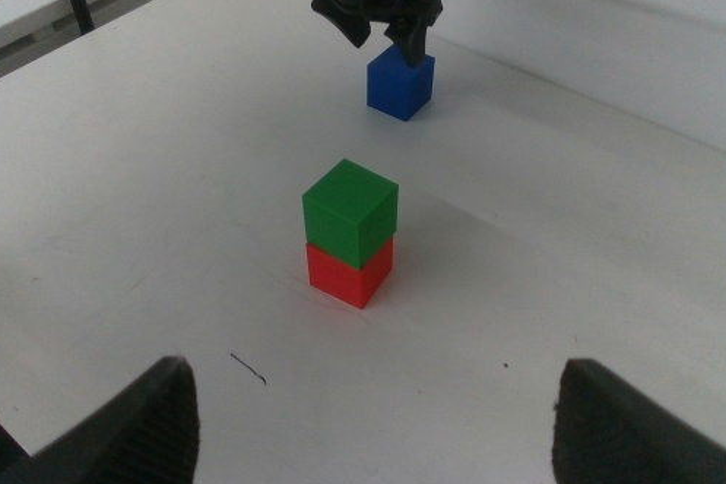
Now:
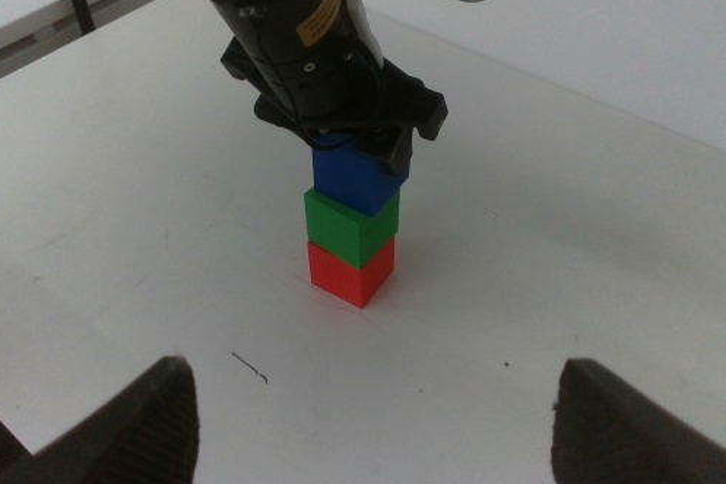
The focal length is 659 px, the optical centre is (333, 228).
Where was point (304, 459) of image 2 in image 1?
[303, 461]
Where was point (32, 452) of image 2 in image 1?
[31, 454]
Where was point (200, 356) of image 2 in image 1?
[199, 357]
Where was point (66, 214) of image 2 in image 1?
[65, 214]
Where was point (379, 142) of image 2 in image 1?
moved
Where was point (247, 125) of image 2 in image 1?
[245, 124]
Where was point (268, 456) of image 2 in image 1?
[266, 458]
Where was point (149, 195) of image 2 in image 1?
[148, 195]
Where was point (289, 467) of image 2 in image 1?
[288, 468]
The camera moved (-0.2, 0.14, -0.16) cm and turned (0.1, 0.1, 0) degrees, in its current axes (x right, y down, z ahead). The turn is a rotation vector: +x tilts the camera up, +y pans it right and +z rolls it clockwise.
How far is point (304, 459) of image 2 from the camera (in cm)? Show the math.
In image 1: (303, 461)
Lens distortion: small
Corrected for the turn = (303, 461) rotated by (-0.1, -0.1, 0) degrees = (302, 462)
Shift in y = 462 - 459 = 3 px, too small to triangulate
Depth ≈ 43.6 cm
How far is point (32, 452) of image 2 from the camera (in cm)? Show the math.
In image 1: (31, 454)
Lens distortion: small
Corrected for the turn = (31, 454) rotated by (-0.1, -0.1, 0) degrees = (29, 455)
Shift in x = 29 - 32 = -3 px, too small to triangulate
Depth ≈ 44.3 cm
